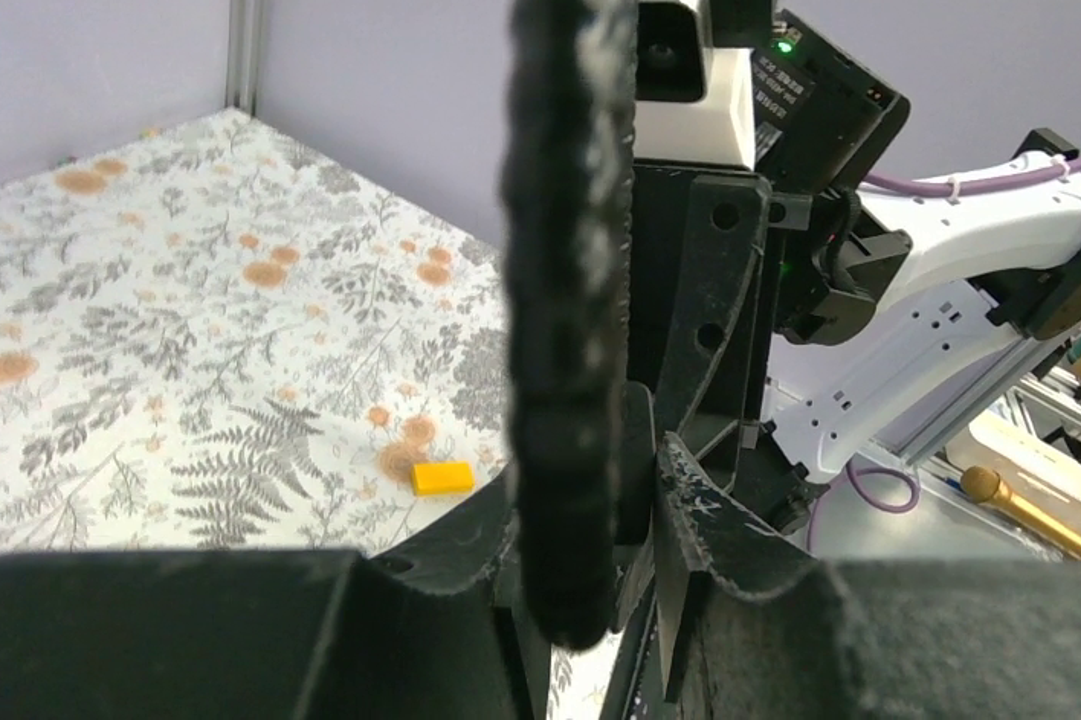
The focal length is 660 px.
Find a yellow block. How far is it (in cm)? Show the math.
Position in the image: (438, 476)
Opposite edges: (413, 478), (474, 478)
Apparent size = 474 - 413 = 61 px
Physical size ≈ 5.2 cm
Distance from the camera = focal length · physical size / apparent size = 660 · 5.2 / 61 = 56.3 cm
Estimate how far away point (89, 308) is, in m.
0.560
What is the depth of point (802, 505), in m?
0.552
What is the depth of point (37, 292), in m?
0.551
